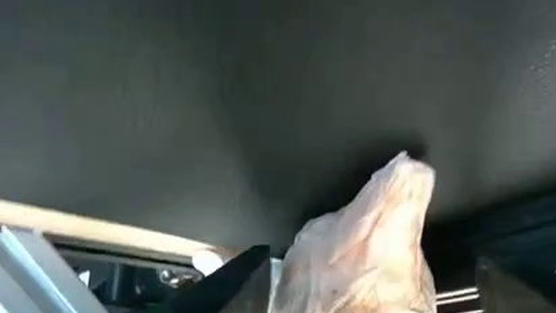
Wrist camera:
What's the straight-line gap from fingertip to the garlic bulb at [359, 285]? That's about 8 millimeters.
